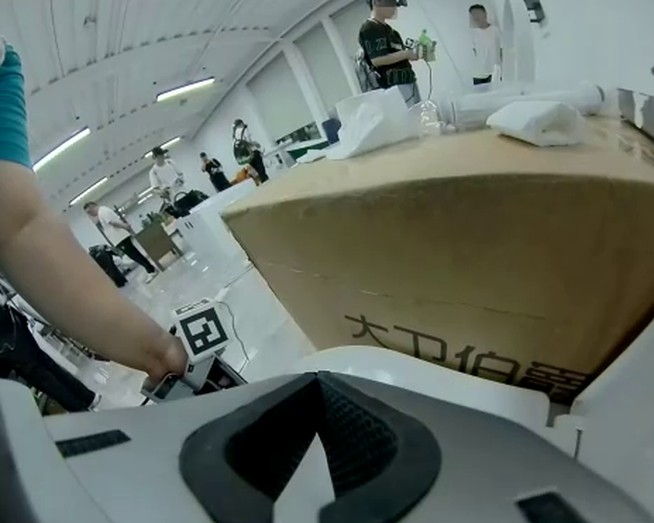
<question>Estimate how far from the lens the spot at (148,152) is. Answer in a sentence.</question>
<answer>Judging by eye, the spot at (148,152) is 431 cm from the camera.</answer>
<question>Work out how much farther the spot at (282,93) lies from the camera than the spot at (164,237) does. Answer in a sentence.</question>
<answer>With the spot at (164,237) set to zero depth, the spot at (282,93) sits at 77 cm.</answer>
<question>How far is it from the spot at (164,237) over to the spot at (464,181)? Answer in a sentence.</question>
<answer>The vector from the spot at (164,237) to the spot at (464,181) has a length of 391 cm.</answer>
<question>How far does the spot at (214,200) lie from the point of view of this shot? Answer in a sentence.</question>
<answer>The spot at (214,200) appears at a camera distance of 204 cm.</answer>
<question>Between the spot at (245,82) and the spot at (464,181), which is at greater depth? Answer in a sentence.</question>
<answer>Looking at the spot at (245,82) and the spot at (464,181), the one further back is the spot at (245,82).</answer>
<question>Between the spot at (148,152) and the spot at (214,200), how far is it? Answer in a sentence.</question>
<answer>The segment joining the spot at (214,200) and the spot at (148,152) has a length of 481 cm.</answer>
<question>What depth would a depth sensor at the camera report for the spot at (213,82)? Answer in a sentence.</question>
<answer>The range from the camera to the spot at (213,82) is 337 cm.</answer>
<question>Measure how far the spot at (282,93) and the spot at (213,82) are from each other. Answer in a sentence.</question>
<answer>The estimated distance from the spot at (213,82) to the spot at (282,93) is 151 cm.</answer>
